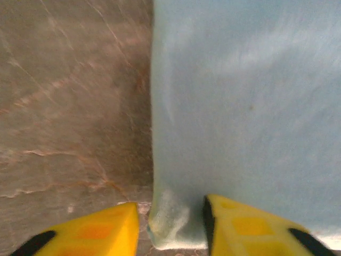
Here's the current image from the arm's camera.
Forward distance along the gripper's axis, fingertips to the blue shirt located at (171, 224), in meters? 0.007
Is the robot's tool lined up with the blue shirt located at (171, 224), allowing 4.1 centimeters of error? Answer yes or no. yes
